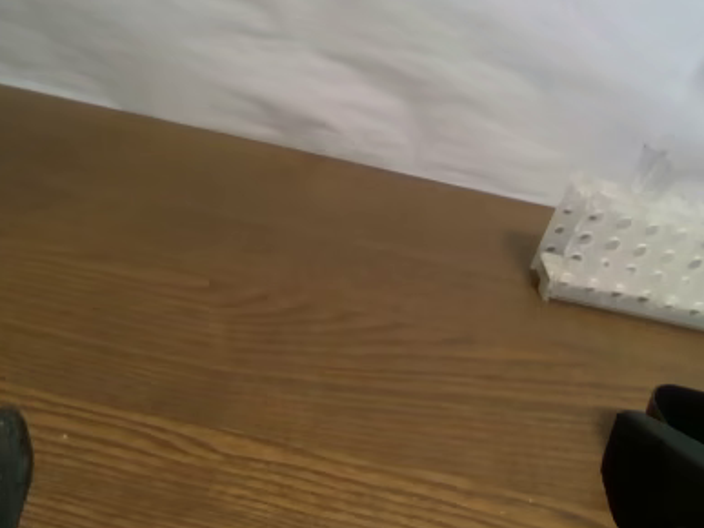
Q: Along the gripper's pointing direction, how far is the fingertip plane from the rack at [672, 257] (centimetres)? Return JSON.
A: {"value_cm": 33.2}
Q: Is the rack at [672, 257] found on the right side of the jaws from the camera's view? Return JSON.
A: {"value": true}
